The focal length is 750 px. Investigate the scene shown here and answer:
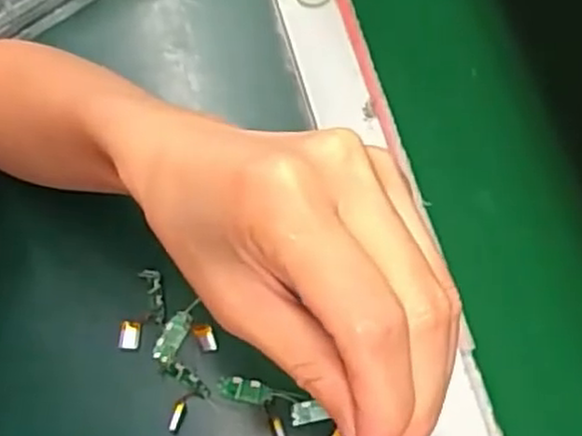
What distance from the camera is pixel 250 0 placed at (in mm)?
512

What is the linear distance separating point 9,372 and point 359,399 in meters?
0.294

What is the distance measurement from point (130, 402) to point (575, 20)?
903mm

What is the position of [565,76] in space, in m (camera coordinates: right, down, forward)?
(0.396, -0.204, 1.062)

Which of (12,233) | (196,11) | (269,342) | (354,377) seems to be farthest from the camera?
(196,11)

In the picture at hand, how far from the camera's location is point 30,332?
0.425 metres

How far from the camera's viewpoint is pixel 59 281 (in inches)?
17.15

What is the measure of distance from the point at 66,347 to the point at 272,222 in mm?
273

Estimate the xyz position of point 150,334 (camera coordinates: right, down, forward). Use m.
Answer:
(-0.077, 0.065, 0.418)

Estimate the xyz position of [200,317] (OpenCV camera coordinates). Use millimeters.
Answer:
(-50, 55, 418)

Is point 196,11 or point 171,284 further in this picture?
point 196,11

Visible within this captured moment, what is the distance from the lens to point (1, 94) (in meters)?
0.370

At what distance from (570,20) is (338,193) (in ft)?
3.257

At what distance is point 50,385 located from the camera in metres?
0.413

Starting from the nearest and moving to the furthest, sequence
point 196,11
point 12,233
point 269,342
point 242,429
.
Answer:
point 269,342 < point 242,429 < point 12,233 < point 196,11

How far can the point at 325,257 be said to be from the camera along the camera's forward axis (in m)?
0.179

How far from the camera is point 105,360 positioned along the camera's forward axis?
0.416 m

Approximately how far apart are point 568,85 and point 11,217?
83.8cm

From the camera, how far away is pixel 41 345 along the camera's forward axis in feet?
1.386

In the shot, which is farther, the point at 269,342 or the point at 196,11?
the point at 196,11

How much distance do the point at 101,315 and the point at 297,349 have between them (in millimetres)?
245

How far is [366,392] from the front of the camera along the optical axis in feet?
0.589
